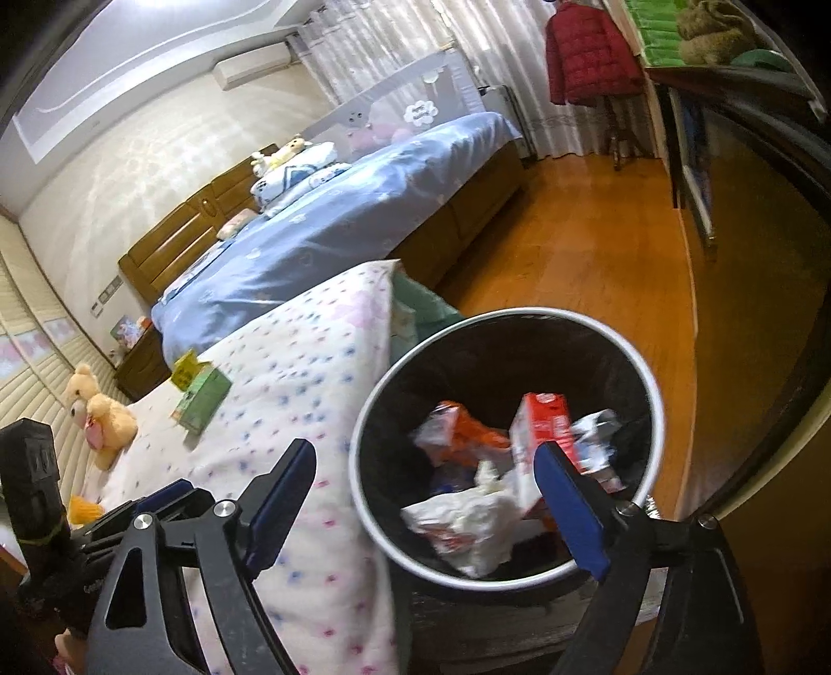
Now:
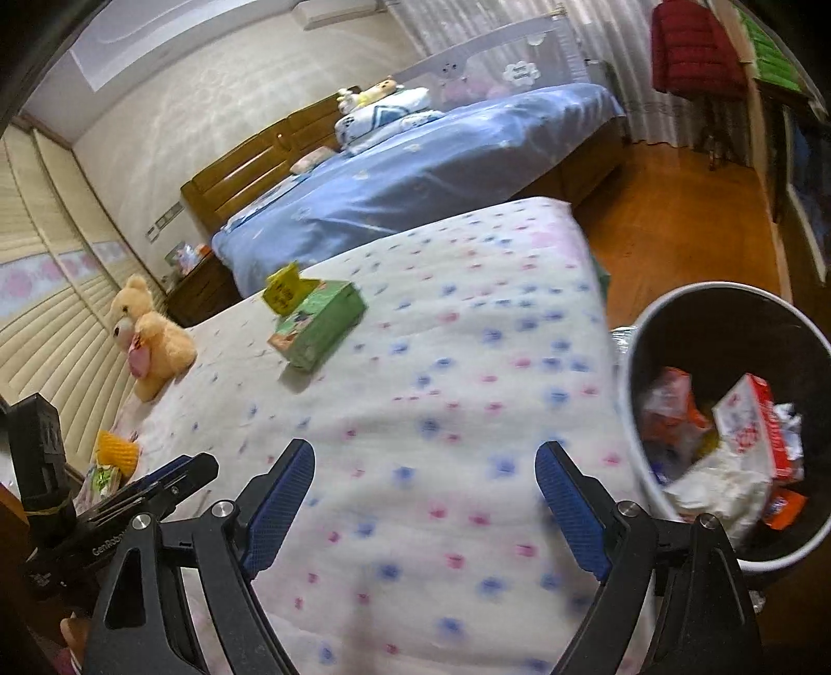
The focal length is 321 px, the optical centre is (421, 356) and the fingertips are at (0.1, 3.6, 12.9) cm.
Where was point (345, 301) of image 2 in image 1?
[214, 382]
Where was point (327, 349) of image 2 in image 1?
[208, 417]
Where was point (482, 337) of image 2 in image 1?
[278, 402]
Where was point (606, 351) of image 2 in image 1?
[348, 402]
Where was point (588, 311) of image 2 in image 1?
[345, 372]
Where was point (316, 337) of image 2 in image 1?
[198, 410]
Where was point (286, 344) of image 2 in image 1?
[178, 418]
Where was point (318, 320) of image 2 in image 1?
[197, 398]
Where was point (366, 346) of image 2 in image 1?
[225, 414]
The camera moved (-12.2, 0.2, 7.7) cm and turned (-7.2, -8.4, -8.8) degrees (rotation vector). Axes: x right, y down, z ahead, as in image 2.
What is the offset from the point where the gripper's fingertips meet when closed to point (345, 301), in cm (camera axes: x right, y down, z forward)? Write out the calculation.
In image 1: (214, 382)
Lens distortion: too large to triangulate
Estimated depth: about 25.8 cm
Right of the camera: about -6.3 cm
Down from the camera: about -4.5 cm
Offset = (right, down, depth) - fingertips = (-6.3, -4.5, 25.8) - (0.1, 3.6, 12.9) = (-6.4, -8.1, 12.9) cm
Would the fingertips close on that exact spot? no
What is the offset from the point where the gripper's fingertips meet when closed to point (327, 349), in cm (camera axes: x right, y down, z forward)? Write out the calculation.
In image 1: (208, 417)
Lens distortion: too large to triangulate
Estimated depth: about 25.7 cm
Right of the camera: about -7.8 cm
Down from the camera: about -0.5 cm
Offset = (right, down, depth) - fingertips = (-7.8, -0.5, 25.7) - (0.1, 3.6, 12.9) = (-7.9, -4.1, 12.8) cm
Would the fingertips close on that exact spot? no
